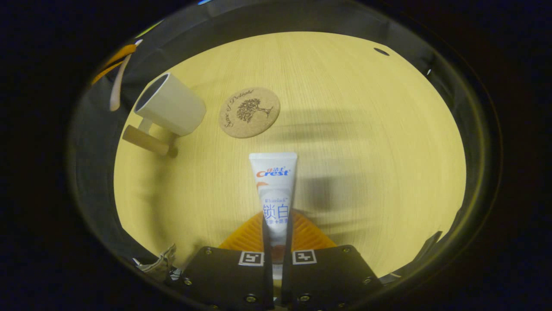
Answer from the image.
Input: is the point at (230, 254) nearer to camera compared to the point at (224, 193)
(Y/N)
Output: Y.
Input: is the point at (343, 122) nearer to camera compared to the point at (220, 78)
(Y/N)
Output: Y.
Input: is the point at (208, 83) nearer to camera compared to the point at (170, 198)
(Y/N)
Output: N.
Input: How far is the point at (347, 157) from where the picture was taken?
Output: Approximately 15.5 cm.
Input: How far does the point at (343, 122) sit from the point at (220, 78)?
Output: Close to 27.0 cm.
Input: Estimate the distance that separates the point at (224, 193) and the point at (208, 83).
Output: roughly 27.4 cm
Input: Give the 3D distance separating the point at (230, 254) and the point at (170, 198).
Output: They're about 20.0 cm apart.
